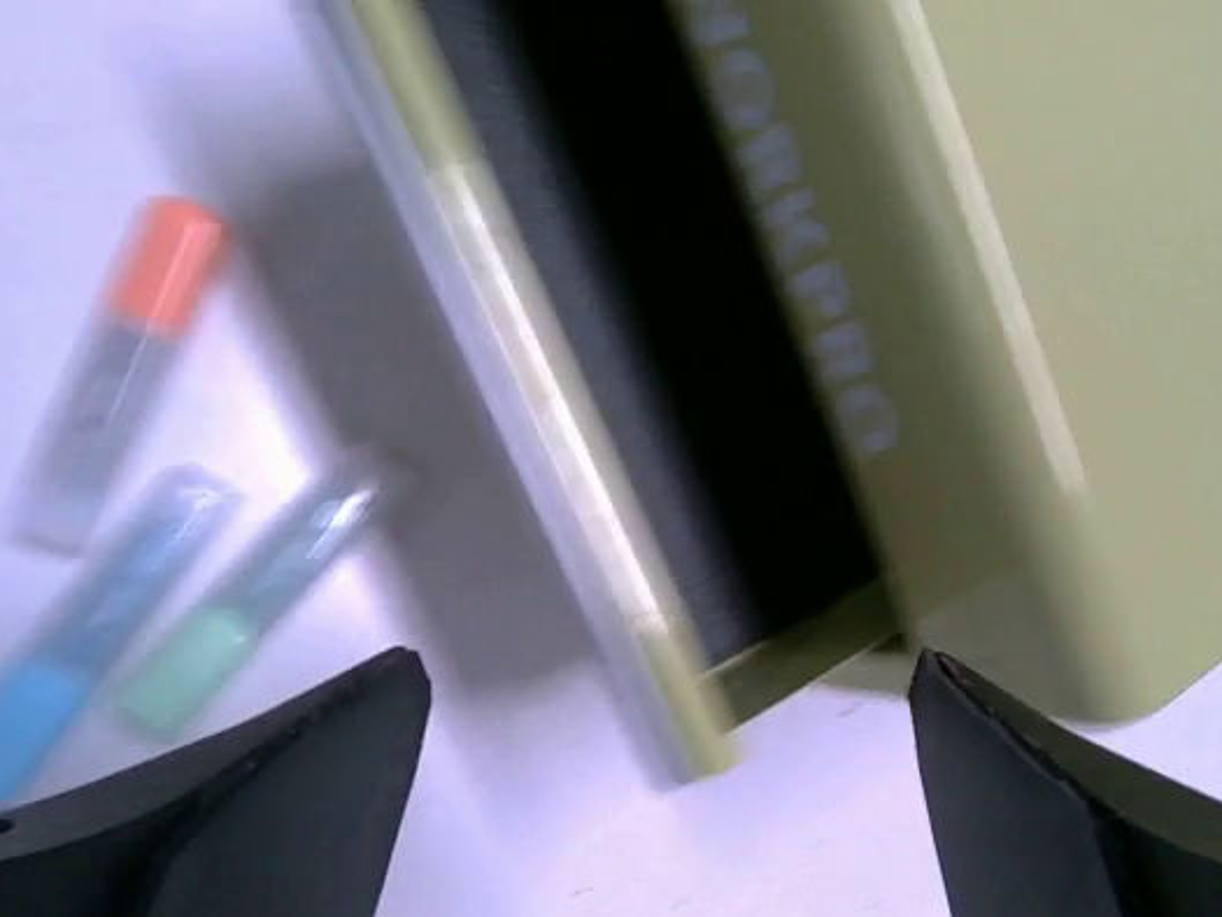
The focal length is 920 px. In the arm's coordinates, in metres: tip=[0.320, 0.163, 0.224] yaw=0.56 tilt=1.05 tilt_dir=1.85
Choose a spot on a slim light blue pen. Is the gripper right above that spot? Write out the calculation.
Slim light blue pen: pixel (15, 722)
Going straight down, the gripper lands at: (440, 664)
Error right in the picture ≈ -0.126 m
Error up in the picture ≈ -0.018 m
Picture right, in the arm's axes = (cos(yaw), sin(yaw)) = (cos(0.56), sin(0.56)) = (0.847, 0.531)
Picture up, in the arm's axes = (-sin(yaw), cos(yaw)) = (-0.531, 0.847)
Move = error right · picture right + error up · picture up = -0.126 · (0.847, 0.531) + (-0.018) · (-0.531, 0.847) = (-0.097, -0.082) m
Goal = tip + move = (0.320, 0.163) + (-0.097, -0.082) = (0.223, 0.081) m
Distance to move = √((-0.097)² + (-0.082)²) = 0.127 m
Lined up (within 0.02 m)? 0.127 ≥ 0.02, so no
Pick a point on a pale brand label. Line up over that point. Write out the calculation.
Pale brand label: pixel (739, 75)
Going straight down, the gripper lands at: (440, 664)
Error right in the picture ≈ 0.037 m
Error up in the picture ≈ 0.143 m
Picture right, in the arm's axes = (cos(yaw), sin(yaw)) = (cos(0.56), sin(0.56)) = (0.847, 0.531)
Picture up, in the arm's axes = (-sin(yaw), cos(yaw)) = (-0.531, 0.847)
Move = error right · picture right + error up · picture up = 0.037 · (0.847, 0.531) + 0.143 · (-0.531, 0.847) = (-0.045, 0.141) m
Goal = tip + move = (0.320, 0.163) + (-0.045, 0.141) = (0.275, 0.304) m
Distance to move = √((-0.045)² + 0.141²) = 0.148 m
Already lined up (within 0.02 m)? 0.148 ≥ 0.02, so no
